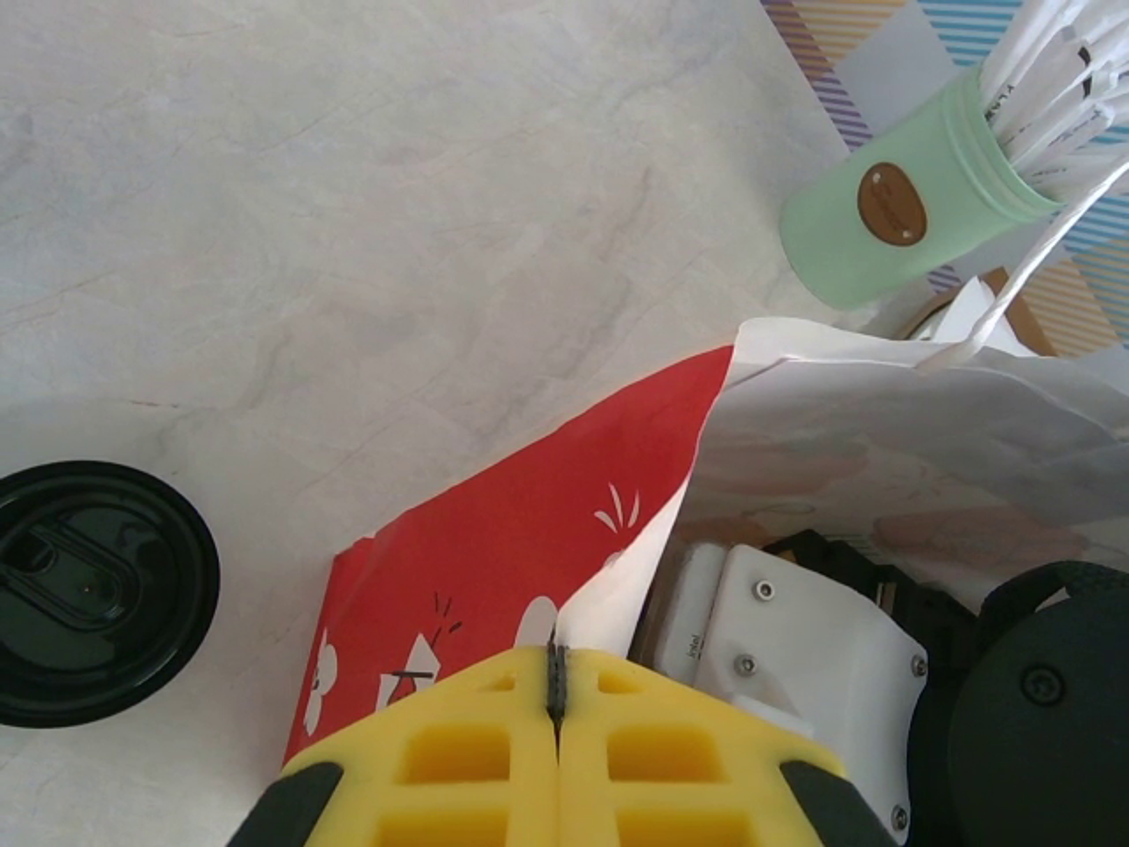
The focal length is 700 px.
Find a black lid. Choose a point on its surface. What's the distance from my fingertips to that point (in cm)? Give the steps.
Where the fingertips would meet: at (560, 688), depth ≈ 9.3 cm
Black lid: at (108, 554), depth ≈ 25.7 cm
Forward = object depth - fingertip depth = 25.7 - 9.3 = 16.4 cm
Right of the fingertips ≈ -16.8 cm
Down from the fingertips ≈ 1.3 cm
Distance = sqrt(forward^2 + right^2 + down^2) = sqrt(16.4^2 + (-16.8)^2 + 1.3^2) = 23.5 cm
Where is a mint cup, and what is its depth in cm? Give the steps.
Location: (930, 189)
Edge pixels: (796, 272), (999, 148)
Apparent size = sqrt((999 - 796)^2 + (272 - 148)^2) = 238 px
Physical size ≈ 15.3 cm
Depth = focal length * physical size / apparent size = 700 * 15.3 / 238 = 45.0 cm
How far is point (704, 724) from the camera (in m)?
0.07
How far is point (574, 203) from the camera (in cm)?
44.1
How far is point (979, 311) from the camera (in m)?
0.54
